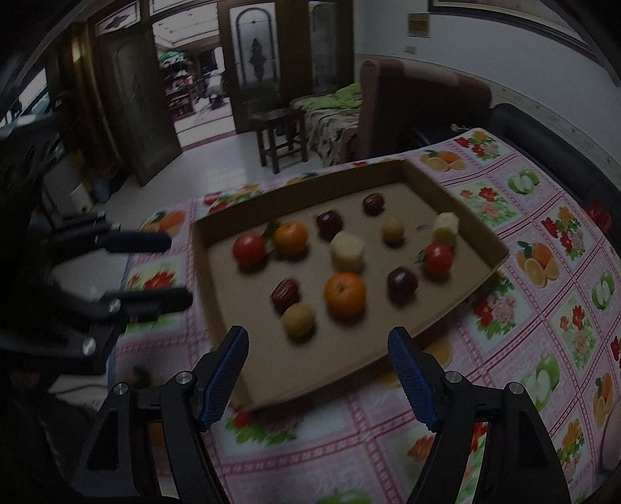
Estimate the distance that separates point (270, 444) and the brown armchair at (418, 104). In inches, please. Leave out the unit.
59.8
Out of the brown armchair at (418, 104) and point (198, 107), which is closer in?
brown armchair at (418, 104)
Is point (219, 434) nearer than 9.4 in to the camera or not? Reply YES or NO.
YES.
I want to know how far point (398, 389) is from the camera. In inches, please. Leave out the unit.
6.6
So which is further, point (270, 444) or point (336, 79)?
point (336, 79)
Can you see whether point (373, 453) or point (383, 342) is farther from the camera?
point (383, 342)
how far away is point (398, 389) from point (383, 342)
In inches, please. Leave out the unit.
1.7
